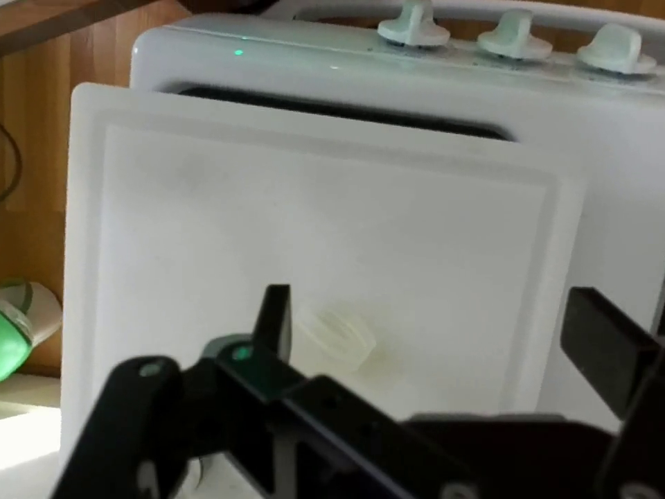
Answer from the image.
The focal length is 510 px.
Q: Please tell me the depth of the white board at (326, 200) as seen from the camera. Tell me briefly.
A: The camera sees the white board at (326, 200) at a depth of 28.3cm.
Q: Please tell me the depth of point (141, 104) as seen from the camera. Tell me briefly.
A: The camera sees point (141, 104) at a depth of 28.1cm.
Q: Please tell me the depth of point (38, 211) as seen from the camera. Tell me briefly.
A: The camera sees point (38, 211) at a depth of 134.6cm.
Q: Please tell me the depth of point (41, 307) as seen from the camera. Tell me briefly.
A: The camera sees point (41, 307) at a depth of 128.8cm.
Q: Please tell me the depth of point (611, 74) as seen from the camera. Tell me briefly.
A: The camera sees point (611, 74) at a depth of 32.3cm.
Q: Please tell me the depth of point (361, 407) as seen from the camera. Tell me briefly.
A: The camera sees point (361, 407) at a depth of 9.0cm.
